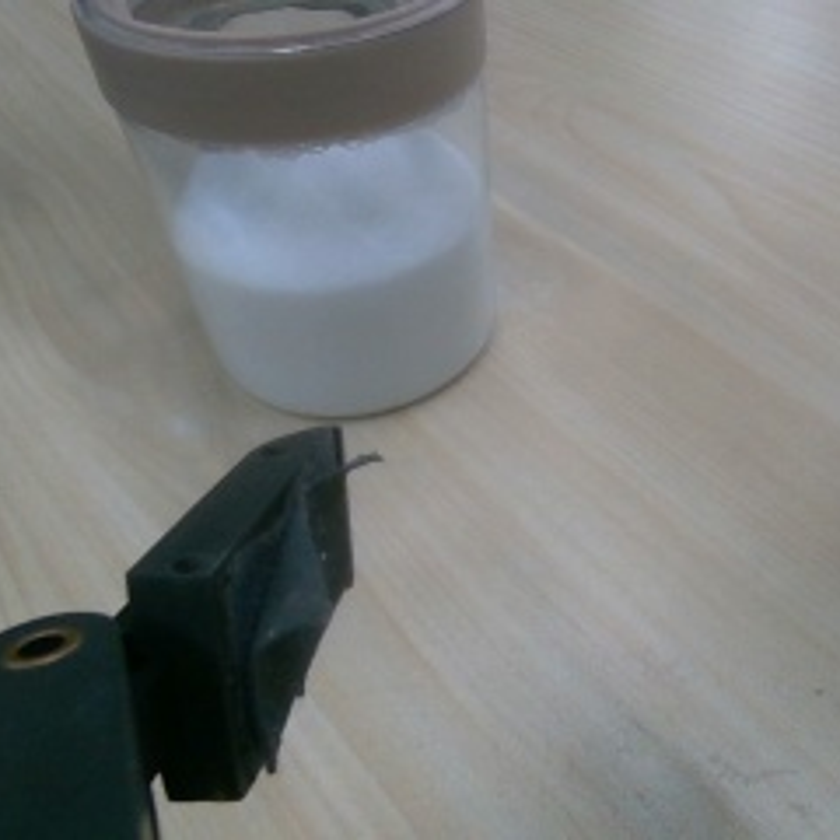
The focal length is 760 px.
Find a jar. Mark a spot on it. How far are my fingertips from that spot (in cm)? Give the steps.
Where the fingertips would meet: pixel (597, 464), depth ≈ 11.2 cm
Jar: pixel (299, 103), depth ≈ 13.6 cm
Ahead = object depth - fingertip depth = 13.6 - 11.2 = 2.4 cm
Right of the fingertips ≈ -5.1 cm
Down from the fingertips ≈ -6.3 cm
Straight-line distance = √(ahead² + right² + down²) = √(2.4² + (-5.1)² + (-6.3)²) = 8.5 cm
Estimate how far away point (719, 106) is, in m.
0.317
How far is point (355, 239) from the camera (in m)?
0.161
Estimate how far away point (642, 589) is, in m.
0.163
